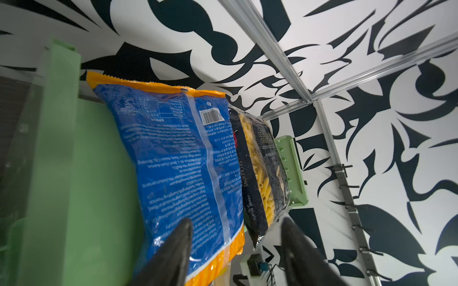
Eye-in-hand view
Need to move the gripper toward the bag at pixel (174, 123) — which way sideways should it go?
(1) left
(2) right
(1) left
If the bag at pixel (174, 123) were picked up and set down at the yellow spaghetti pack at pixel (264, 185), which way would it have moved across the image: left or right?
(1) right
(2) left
(1) right
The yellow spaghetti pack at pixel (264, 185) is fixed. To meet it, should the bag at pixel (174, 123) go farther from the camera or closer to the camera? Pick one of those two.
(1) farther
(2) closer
(1) farther
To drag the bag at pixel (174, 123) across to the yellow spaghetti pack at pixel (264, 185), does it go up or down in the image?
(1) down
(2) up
(1) down
